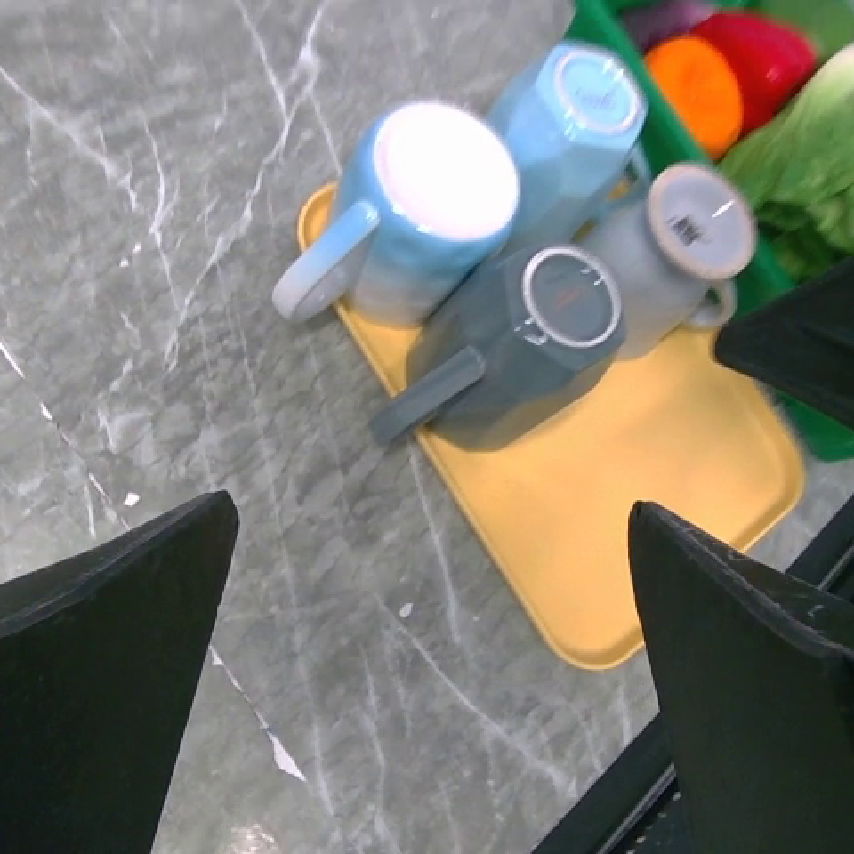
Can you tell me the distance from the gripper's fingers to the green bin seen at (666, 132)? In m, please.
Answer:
0.364m
